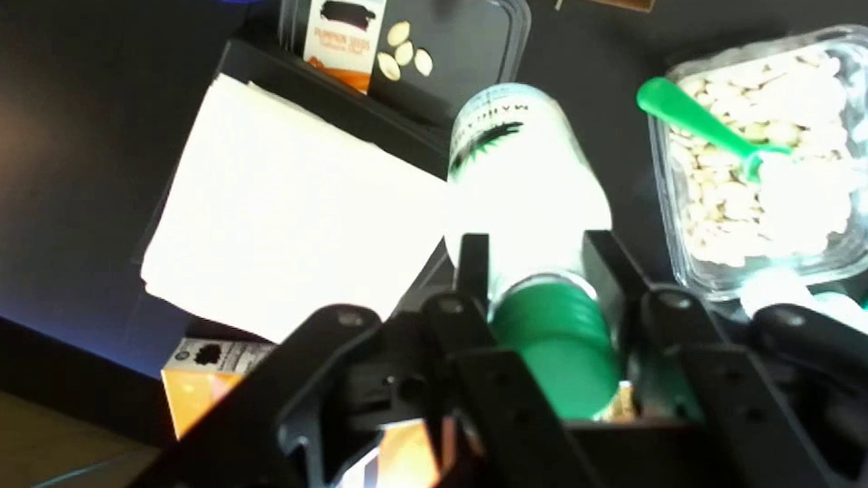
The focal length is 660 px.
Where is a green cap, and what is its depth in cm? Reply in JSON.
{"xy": [546, 322], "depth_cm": 13.2}
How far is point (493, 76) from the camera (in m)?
0.491
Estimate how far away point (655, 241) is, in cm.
54.1
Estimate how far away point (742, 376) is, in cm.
9.7
